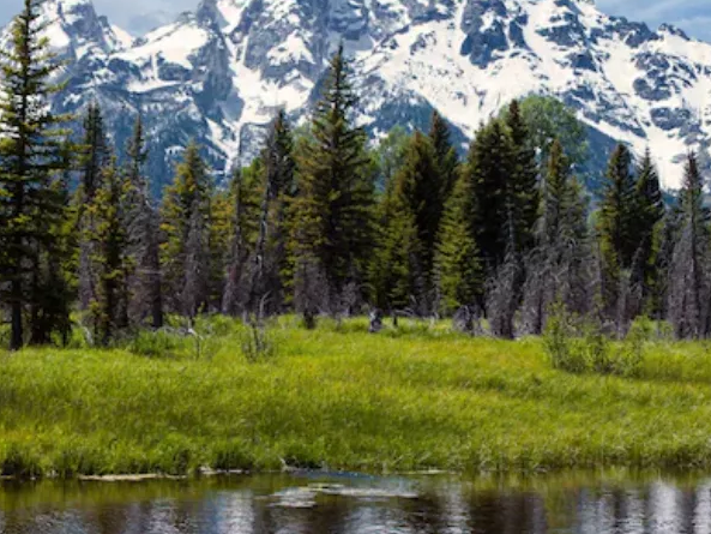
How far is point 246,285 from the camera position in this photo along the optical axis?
230ft

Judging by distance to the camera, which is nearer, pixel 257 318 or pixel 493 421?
pixel 493 421

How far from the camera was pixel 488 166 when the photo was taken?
257 ft

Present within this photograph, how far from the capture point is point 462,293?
2935 inches

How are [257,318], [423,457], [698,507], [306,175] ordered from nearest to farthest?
[698,507], [423,457], [257,318], [306,175]

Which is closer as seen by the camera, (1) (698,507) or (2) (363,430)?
(1) (698,507)

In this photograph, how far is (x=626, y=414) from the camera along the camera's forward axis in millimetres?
35209

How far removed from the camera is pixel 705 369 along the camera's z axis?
141 feet

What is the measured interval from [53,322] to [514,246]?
33.7 metres

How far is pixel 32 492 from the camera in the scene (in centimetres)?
2539

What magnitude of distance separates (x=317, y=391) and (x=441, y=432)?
3.50 metres

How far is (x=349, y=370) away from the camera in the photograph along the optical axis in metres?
38.4

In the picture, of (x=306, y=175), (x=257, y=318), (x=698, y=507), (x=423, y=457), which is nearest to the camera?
(x=698, y=507)

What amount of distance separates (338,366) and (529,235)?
38.5 meters

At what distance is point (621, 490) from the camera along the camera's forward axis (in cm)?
2694

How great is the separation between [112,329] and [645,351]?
1724cm

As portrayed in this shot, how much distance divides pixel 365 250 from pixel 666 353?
26484 mm

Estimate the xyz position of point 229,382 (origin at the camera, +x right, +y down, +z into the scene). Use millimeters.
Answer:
(-2832, 2612, 34865)

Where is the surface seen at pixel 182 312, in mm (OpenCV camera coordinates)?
(-8738, 2316, 78386)

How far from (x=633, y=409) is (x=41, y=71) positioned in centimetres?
2077

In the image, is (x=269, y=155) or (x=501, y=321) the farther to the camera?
(x=269, y=155)

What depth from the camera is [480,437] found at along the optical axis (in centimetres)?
3145

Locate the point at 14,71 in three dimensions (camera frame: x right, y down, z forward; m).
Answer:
(-10.17, -5.87, 46.39)
